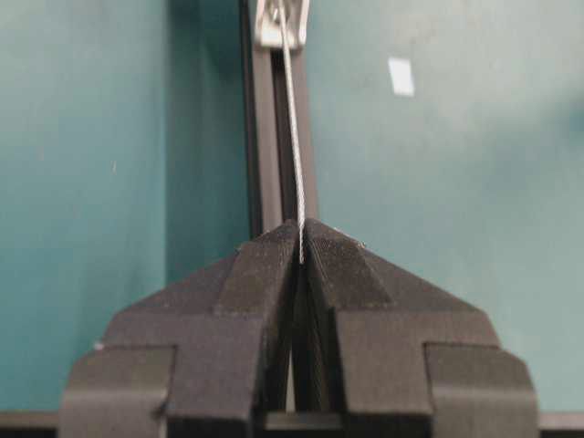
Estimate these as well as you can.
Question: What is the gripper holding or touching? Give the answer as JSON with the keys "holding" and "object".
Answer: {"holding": true, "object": "thin pale wire-like strand"}

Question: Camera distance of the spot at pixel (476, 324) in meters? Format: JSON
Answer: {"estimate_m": 0.092}

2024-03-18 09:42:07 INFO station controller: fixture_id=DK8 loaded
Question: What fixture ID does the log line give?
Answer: The fixture ID is DK8.

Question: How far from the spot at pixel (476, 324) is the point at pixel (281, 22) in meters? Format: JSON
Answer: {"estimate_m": 0.150}

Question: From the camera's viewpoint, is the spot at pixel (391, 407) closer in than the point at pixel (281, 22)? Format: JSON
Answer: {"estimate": true}

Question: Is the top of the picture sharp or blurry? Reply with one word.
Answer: Blurry

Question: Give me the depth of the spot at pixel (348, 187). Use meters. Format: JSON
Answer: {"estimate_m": 0.239}

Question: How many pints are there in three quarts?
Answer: There are six pints in three quarts.

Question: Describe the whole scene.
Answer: Two dark, blocky gripper fingers reach up from the bottom of the view and meet near the middle. A thin, pale, wire-like strand runs from their tips up to a blurry, shiny silver piece at the top. Behind them are a teal surface, a dark strip and a small white rectangle.

